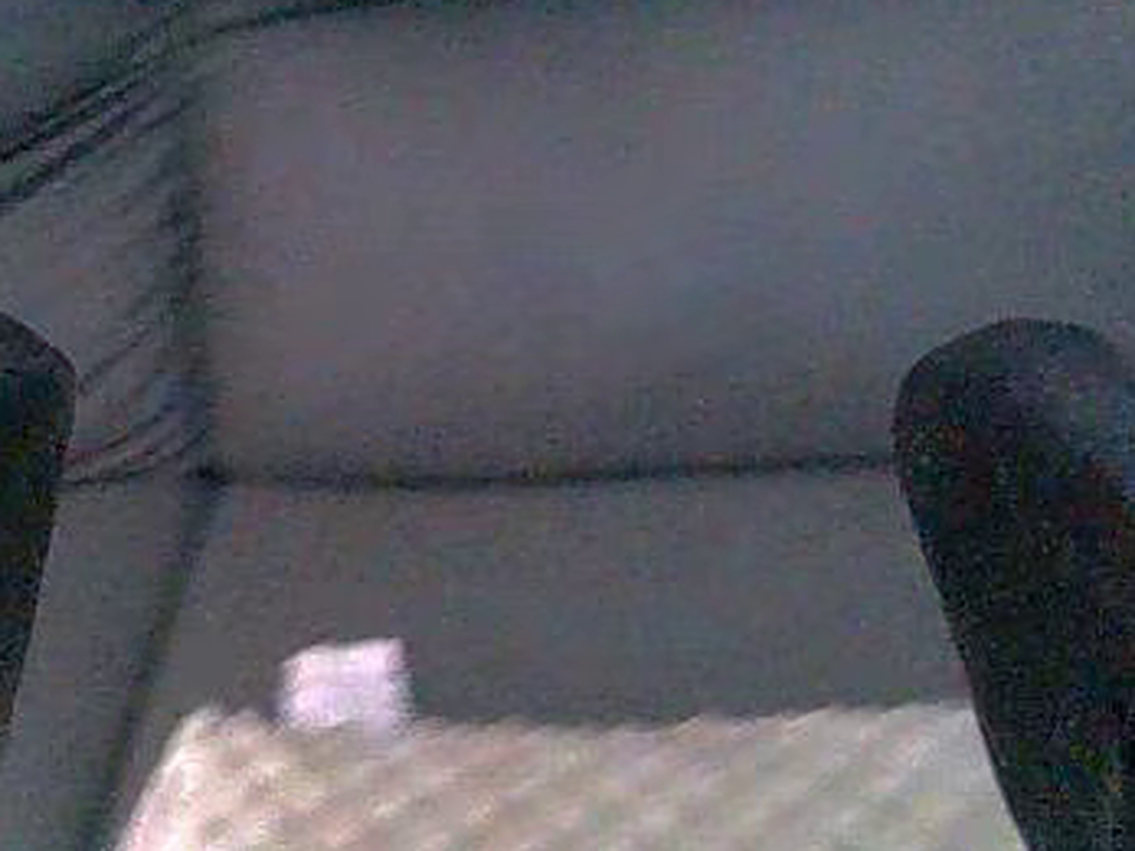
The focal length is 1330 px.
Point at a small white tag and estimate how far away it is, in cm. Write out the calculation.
Location: (341, 685)
Edges: (279, 685), (410, 685)
Span in the image = 410 - 279 = 131 px
Physical span ≈ 5.8 cm
Depth = focal length * physical span / span in the image = 1330 * 5.8 / 131 = 58.9 cm
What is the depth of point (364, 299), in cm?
68.7
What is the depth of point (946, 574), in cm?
9.6
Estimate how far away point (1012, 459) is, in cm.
8.5
